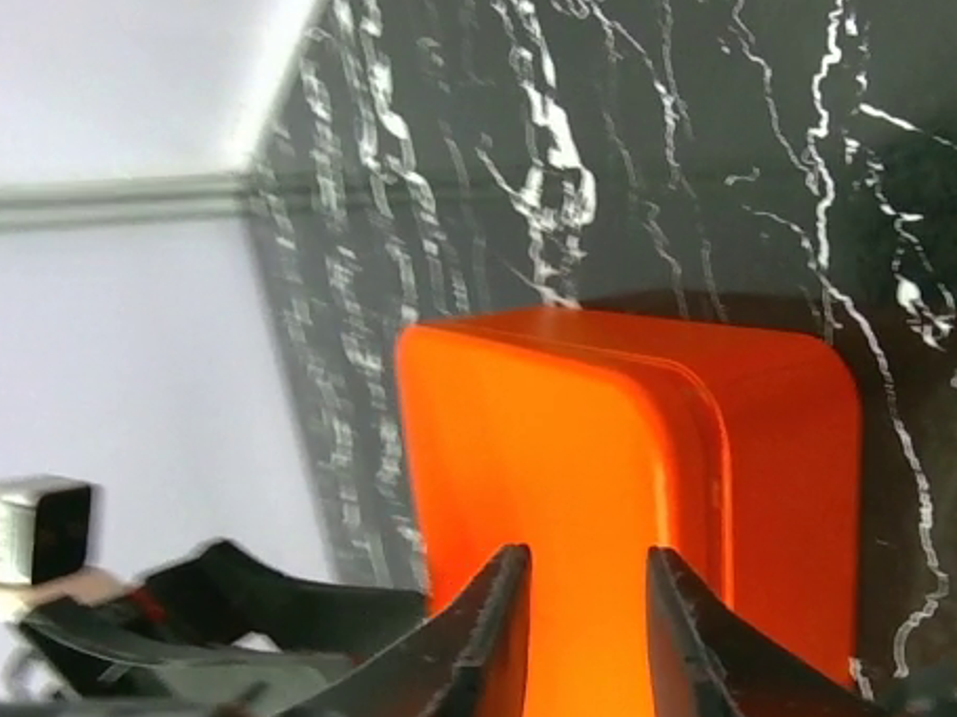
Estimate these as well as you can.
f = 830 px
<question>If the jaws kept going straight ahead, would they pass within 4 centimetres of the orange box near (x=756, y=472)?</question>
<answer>no</answer>
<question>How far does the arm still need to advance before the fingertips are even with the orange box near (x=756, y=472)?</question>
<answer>5.2 centimetres</answer>
